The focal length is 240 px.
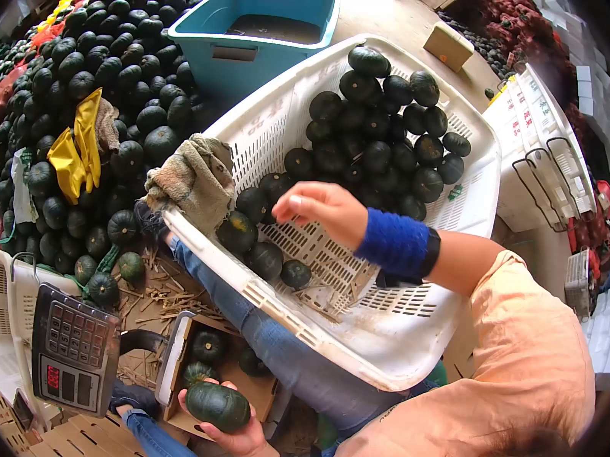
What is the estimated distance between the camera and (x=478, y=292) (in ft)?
0.749

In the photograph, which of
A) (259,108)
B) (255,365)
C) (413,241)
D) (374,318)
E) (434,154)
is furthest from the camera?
(434,154)

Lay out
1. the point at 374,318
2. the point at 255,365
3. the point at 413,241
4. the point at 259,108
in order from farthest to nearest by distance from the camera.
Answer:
1. the point at 374,318
2. the point at 255,365
3. the point at 259,108
4. the point at 413,241

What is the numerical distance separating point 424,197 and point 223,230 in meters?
0.514

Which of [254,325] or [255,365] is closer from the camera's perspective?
[254,325]

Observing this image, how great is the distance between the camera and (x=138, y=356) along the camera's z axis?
1.533 feet

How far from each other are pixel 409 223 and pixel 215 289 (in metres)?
0.339

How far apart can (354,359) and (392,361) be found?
4.94 inches

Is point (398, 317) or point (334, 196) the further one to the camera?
point (398, 317)

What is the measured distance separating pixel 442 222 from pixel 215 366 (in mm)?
639

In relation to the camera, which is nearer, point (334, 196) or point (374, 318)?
point (334, 196)

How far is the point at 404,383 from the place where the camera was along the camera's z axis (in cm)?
25.4

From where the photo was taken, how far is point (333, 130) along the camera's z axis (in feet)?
1.873

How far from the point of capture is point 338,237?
26.5 cm

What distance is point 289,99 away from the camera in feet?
1.311

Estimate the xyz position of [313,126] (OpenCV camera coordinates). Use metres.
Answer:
(0.023, -0.260, 0.560)

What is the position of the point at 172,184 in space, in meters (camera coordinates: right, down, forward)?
(-0.162, -0.054, 0.252)

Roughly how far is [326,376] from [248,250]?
11.80 inches

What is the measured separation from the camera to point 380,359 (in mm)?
353

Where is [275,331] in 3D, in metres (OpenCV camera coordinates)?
(-0.039, 0.145, 0.305)

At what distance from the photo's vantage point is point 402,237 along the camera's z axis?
25.1 cm

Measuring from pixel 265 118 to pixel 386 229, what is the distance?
0.280 m

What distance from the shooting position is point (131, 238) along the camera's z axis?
51.2 centimetres
